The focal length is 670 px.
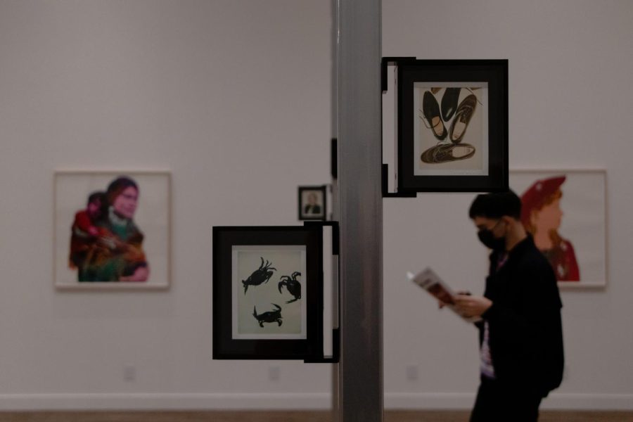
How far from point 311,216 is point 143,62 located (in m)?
2.11

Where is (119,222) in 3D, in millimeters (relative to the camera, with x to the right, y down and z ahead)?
(-1791, 106, 6098)

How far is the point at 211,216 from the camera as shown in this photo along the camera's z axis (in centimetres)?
611

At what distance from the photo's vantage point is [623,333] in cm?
609

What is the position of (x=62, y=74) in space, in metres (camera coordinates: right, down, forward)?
(-2.33, -1.25, 6.14)

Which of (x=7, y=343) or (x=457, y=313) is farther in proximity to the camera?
(x=7, y=343)

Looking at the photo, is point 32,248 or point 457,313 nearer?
point 457,313

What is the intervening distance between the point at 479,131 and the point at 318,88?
16.0 ft

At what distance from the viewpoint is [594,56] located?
242 inches

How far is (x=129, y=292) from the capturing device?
6.10 m

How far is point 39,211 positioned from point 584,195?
4.96 m

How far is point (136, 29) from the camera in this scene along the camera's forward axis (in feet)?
20.2

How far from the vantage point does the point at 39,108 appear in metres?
6.12

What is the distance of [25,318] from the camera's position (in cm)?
609

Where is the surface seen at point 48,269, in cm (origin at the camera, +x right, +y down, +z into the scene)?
(-245, 54, 612)

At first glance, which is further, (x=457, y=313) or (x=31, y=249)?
(x=31, y=249)

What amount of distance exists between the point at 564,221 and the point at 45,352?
4862mm

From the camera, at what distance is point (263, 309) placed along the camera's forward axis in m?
1.39

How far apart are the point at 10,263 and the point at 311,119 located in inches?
120

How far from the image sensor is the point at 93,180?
6.07 meters

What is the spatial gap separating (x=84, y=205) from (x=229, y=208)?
51.7 inches
